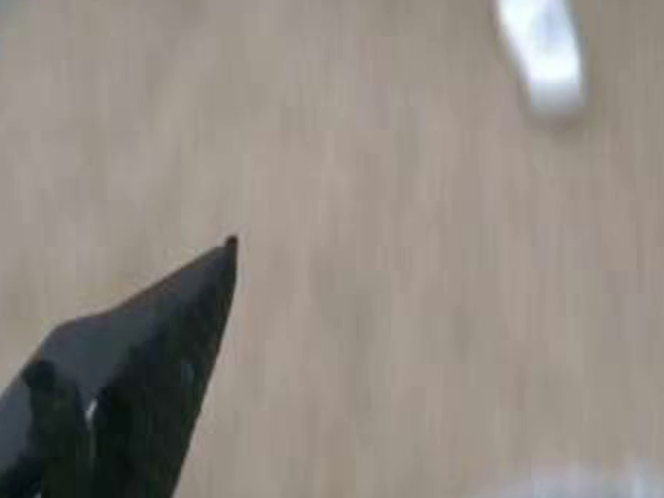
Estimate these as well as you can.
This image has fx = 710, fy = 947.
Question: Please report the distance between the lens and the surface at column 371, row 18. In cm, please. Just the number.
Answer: 102.1

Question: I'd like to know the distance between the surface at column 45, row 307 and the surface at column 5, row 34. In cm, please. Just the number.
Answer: 49.5

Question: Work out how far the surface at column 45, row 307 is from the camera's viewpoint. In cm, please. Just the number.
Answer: 75.3

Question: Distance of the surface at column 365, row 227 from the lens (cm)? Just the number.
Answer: 75.6

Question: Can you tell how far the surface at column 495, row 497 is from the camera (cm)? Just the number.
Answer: 53.7

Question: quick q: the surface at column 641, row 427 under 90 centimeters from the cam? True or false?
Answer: True.

